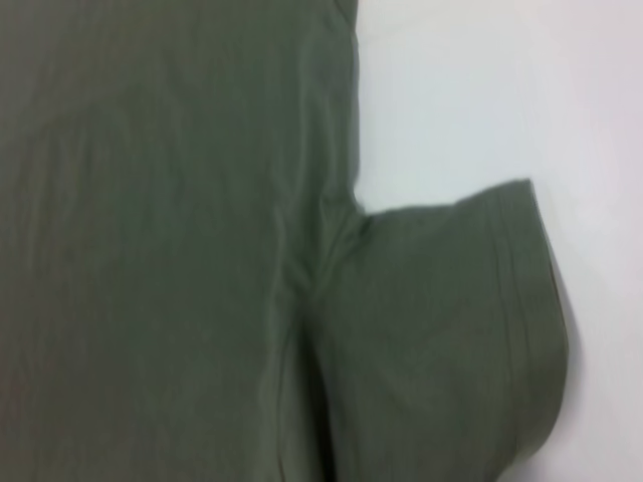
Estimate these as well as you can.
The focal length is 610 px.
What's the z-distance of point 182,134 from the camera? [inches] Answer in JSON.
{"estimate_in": 16.1}

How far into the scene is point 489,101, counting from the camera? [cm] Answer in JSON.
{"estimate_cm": 30.5}

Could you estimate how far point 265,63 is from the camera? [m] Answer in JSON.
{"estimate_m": 0.394}

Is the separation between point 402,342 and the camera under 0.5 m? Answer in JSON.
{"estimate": true}

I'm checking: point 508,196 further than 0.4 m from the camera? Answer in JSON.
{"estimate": false}

